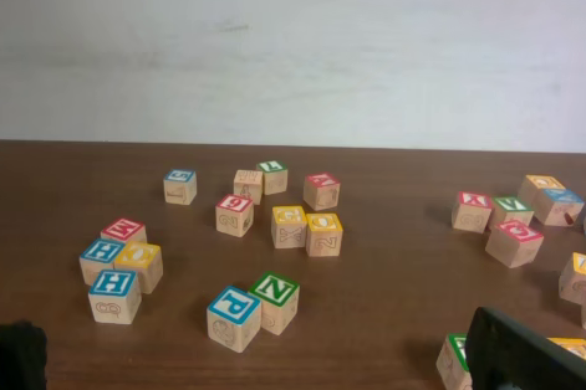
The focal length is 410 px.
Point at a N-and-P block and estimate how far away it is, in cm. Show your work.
Location: (274, 288)
Edge pixels: (261, 324), (285, 277)
Size in pixels = √((285 − 261)² + (324 − 277)²) = 53 px
Physical size ≈ 4.0 cm
Distance = focal length × physical size / size in pixels = 410 × 4.0 / 53 = 30.9 cm
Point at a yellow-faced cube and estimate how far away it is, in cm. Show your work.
Location: (324, 234)
Edge pixels: (324, 214), (324, 256)
Size in pixels = 256 − 214 = 42 px
Physical size ≈ 4.1 cm
Distance = focal length × physical size / size in pixels = 410 × 4.1 / 42 = 40.0 cm
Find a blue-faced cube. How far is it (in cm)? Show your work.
Location: (235, 308)
Edge pixels: (221, 343), (246, 293)
Size in pixels = √((246 − 221)² + (343 − 293)²) = 56 px
Physical size ≈ 4.1 cm
Distance = focal length × physical size / size in pixels = 410 × 4.1 / 56 = 30.0 cm
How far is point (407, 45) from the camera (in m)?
0.543
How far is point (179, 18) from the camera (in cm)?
53.9
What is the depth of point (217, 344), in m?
0.299
